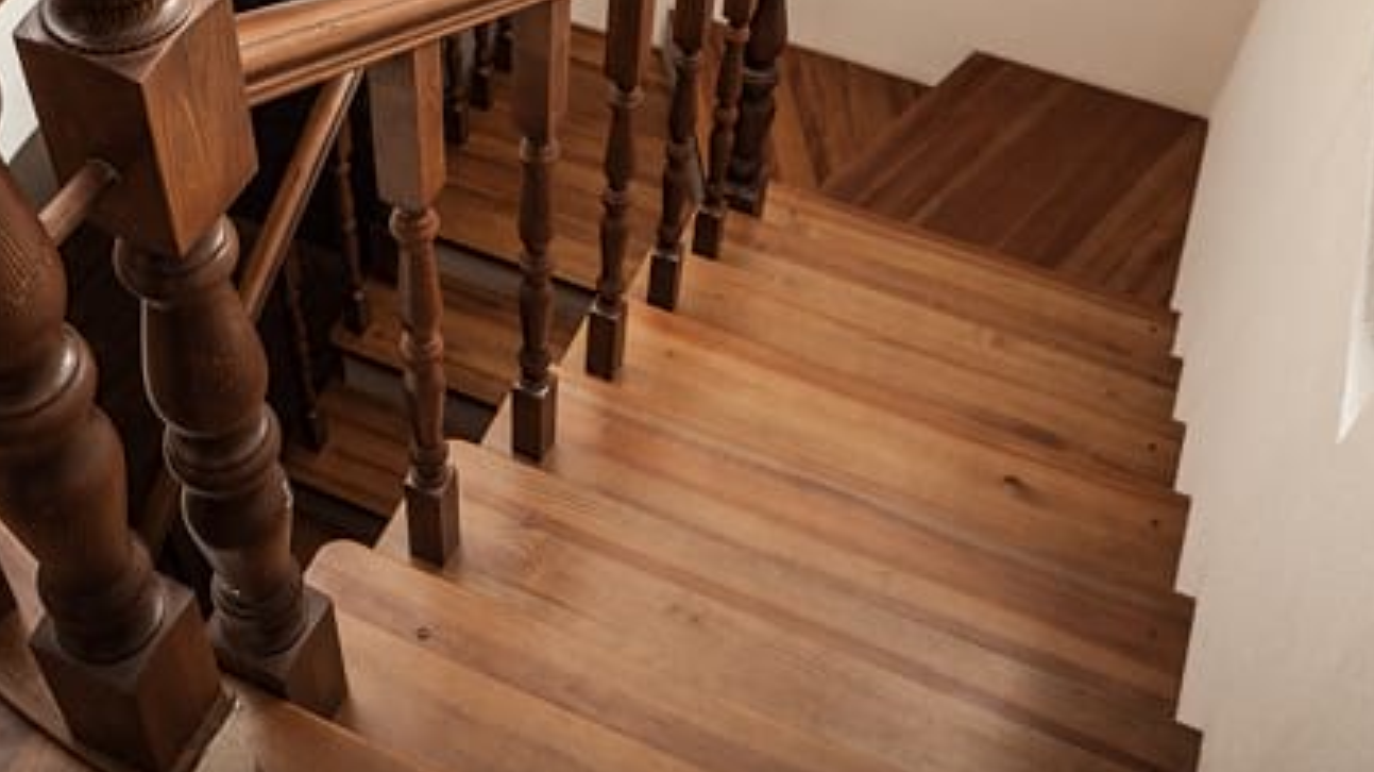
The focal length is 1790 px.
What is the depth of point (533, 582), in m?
2.27
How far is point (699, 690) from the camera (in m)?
2.15
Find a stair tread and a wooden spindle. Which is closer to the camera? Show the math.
Stair tread: pixel (868, 454), depth ≈ 260.1 cm
Wooden spindle: pixel (33, 416), depth ≈ 132.9 cm
Compare the depths: 132.9 < 260.1
Closer: wooden spindle
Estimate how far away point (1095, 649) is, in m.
2.35
